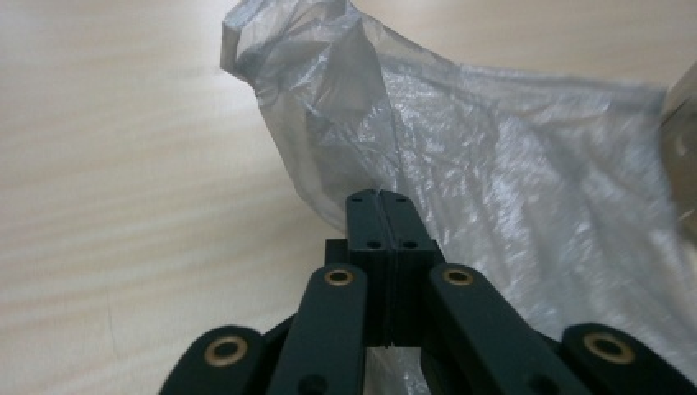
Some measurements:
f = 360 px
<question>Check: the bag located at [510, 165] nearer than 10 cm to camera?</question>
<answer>Nope.</answer>
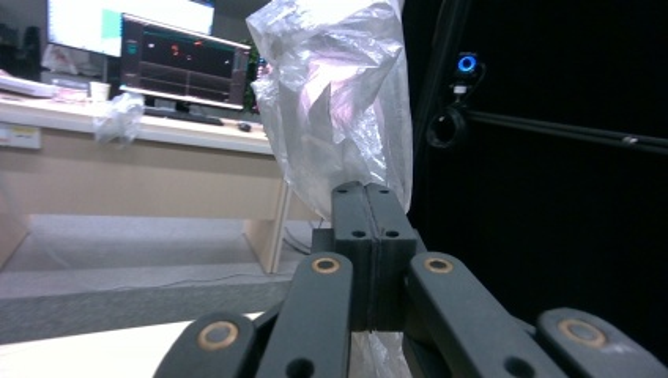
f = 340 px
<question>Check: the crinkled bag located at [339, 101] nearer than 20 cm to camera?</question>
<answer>Yep.</answer>
